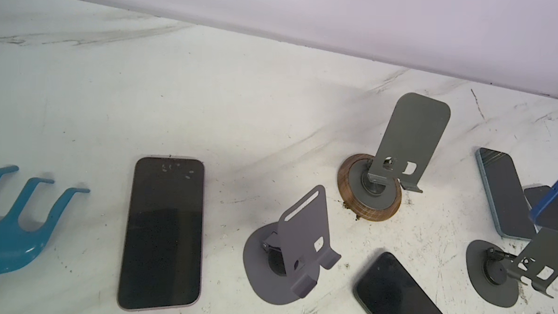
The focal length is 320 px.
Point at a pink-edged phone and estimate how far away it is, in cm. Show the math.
Position in the image: (161, 233)
Endpoints: (158, 308), (165, 157)
Apparent size = √((165 − 158)² + (308 − 157)²) = 151 px
Actual size ≈ 14.5 cm
Depth = focal length × actual size / apparent size = 320 × 14.5 / 151 = 30.7 cm
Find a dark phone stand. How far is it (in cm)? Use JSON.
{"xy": [494, 272], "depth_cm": 42.4}
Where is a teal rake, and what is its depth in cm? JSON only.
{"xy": [8, 226], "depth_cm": 26.8}
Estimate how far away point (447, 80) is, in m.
0.61
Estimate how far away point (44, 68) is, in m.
0.36
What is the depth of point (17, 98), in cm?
34.0
